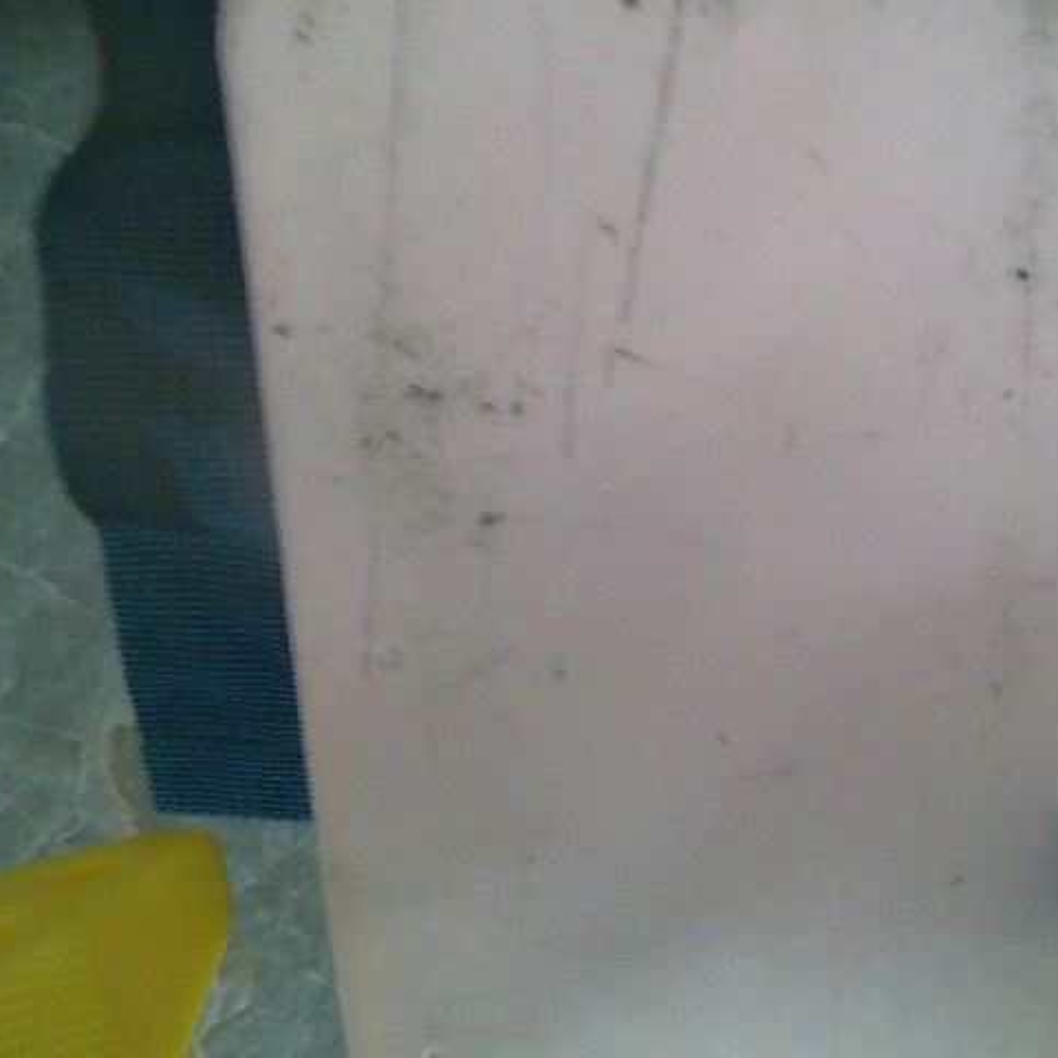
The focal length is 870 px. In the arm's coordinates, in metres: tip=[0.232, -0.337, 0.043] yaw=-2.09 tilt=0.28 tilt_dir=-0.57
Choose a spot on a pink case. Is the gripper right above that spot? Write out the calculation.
Pink case: pixel (695, 508)
Going straight down, the gripper lands at: (650, 852)
Error right in the image ≈ 0.005 m
Error up in the image ≈ 0.037 m
Image right, in the arm's axes = (cos(yaw), sin(yaw)) = (cos(-2.09), sin(-2.09)) = (-0.496, -0.868)
Image up, in the arm's axes = (-sin(yaw), cos(yaw)) = (0.868, -0.496)
Move = error right · image right + error up · image up = 0.005 · (-0.496, -0.868) + 0.037 · (0.868, -0.496) = (0.030, -0.023) m
Target = tip + move = (0.232, -0.337) + (0.030, -0.023) = (0.262, -0.360) m
Length of the move = √(0.030² + (-0.023)²) = 0.038 m
Lined up (within 0.02 m)? 0.038 ≥ 0.02, so no
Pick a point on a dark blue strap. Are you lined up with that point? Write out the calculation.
Dark blue strap: pixel (168, 554)
Going straight down, the gripper lands at: (650, 852)
Error right in the image ≈ -0.066 m
Error up in the image ≈ 0.028 m
Image right, in the arm's axes = (cos(yaw), sin(yaw)) = (cos(-2.09), sin(-2.09)) = (-0.496, -0.868)
Image up, in the arm's axes = (-sin(yaw), cos(yaw)) = (0.868, -0.496)
Move = error right · image right + error up · image up = -0.066 · (-0.496, -0.868) + 0.028 · (0.868, -0.496) = (0.057, 0.043) m
Target = tip + move = (0.232, -0.337) + (0.057, 0.043) = (0.289, -0.294) m
Length of the move = √(0.057² + 0.043²) = 0.071 m
Lined up (within 0.02 m)? 0.071 ≥ 0.02, so no
